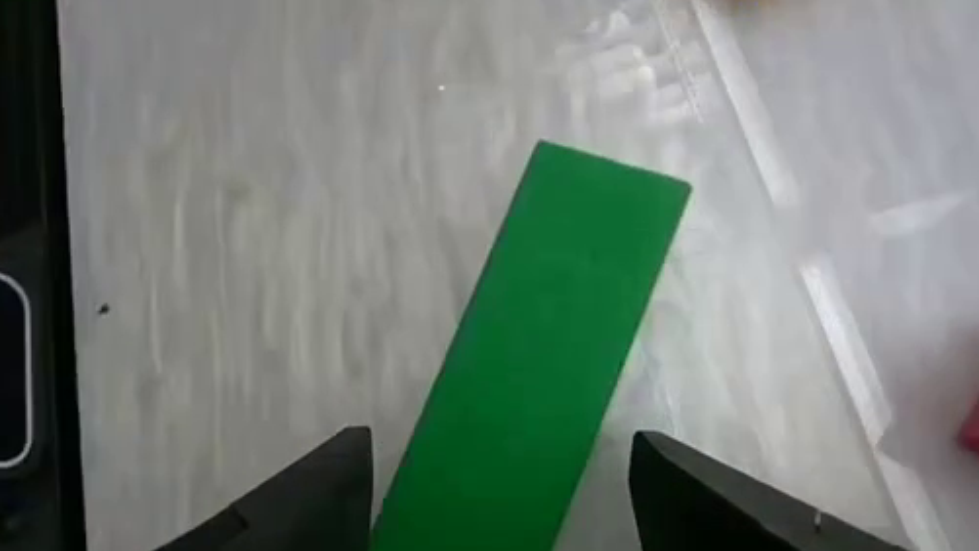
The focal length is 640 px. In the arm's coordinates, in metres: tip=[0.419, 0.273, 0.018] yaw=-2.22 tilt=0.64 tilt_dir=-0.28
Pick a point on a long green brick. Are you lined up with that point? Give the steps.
Long green brick: pixel (528, 397)
Going straight down, the gripper lands at: (506, 458)
Offset right in the image: about 0.004 m
Offset up in the image: about 0.011 m
Image right, in the arm's axes = (cos(yaw), sin(yaw)) = (cos(-2.22), sin(-2.22)) = (-0.605, -0.797)
Image up, in the arm's axes = (-sin(yaw), cos(yaw)) = (0.797, -0.605)
Move = offset right * image right + offset up * image up = 0.004 * (-0.605, -0.797) + 0.011 * (0.797, -0.605) = (0.006, -0.010) m
Target = tip + move = (0.419, 0.273) + (0.006, -0.010) = (0.425, 0.263) m
Length of the move = sqrt(0.006^2 + (-0.010)^2) = 0.012 m
Lined up (within 0.02 m)? 0.012 < 0.02, so yes
